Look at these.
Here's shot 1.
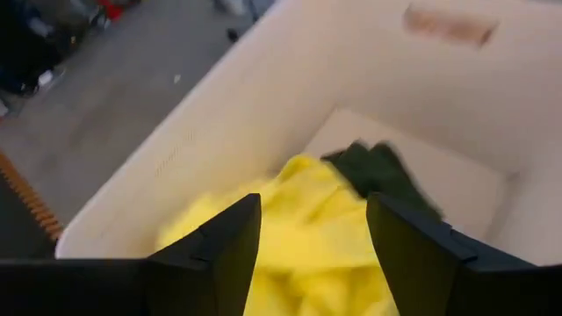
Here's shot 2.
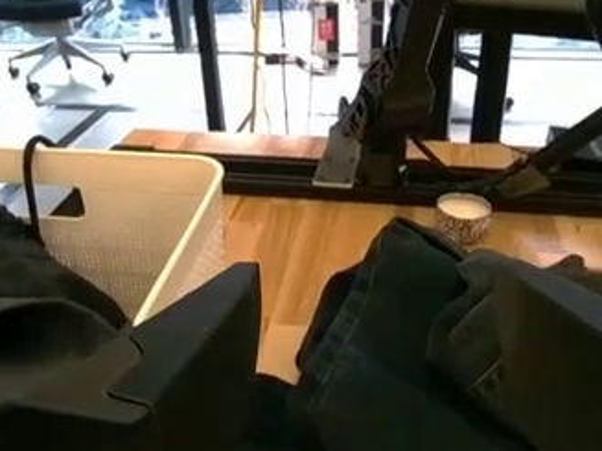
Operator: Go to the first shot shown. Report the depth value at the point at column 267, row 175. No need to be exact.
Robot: 41 cm
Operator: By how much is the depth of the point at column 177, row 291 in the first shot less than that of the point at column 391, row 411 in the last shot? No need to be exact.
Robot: 31 cm
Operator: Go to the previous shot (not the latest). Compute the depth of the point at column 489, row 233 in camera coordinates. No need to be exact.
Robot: 34 cm
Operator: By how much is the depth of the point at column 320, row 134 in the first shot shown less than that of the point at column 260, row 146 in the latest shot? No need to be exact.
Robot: 43 cm
